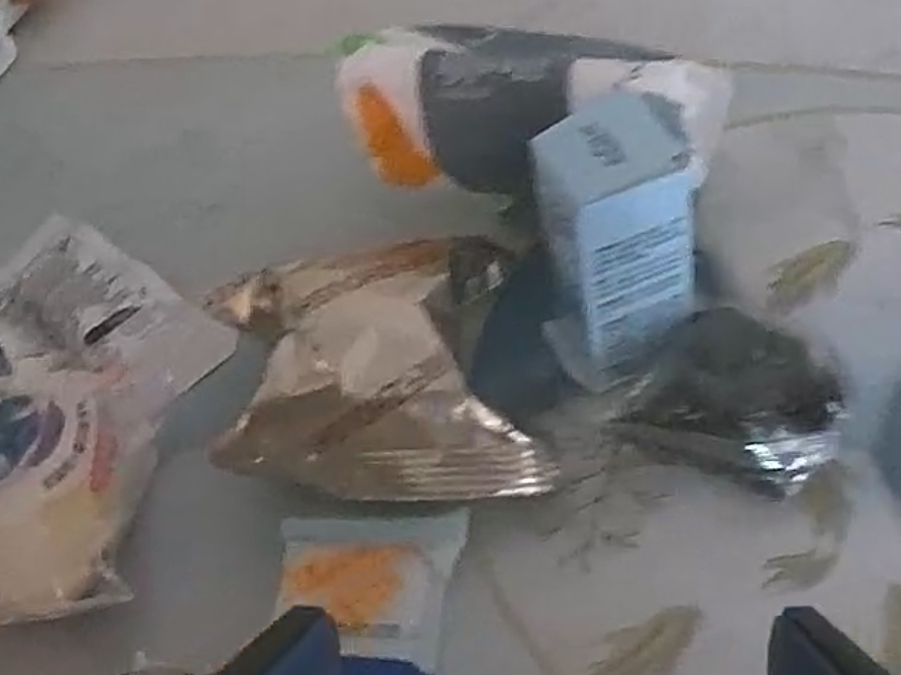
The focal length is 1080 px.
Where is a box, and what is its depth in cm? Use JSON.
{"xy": [618, 162], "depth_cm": 25.3}
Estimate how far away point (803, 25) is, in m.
0.400
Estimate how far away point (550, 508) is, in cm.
28.3
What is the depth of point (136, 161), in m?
0.404
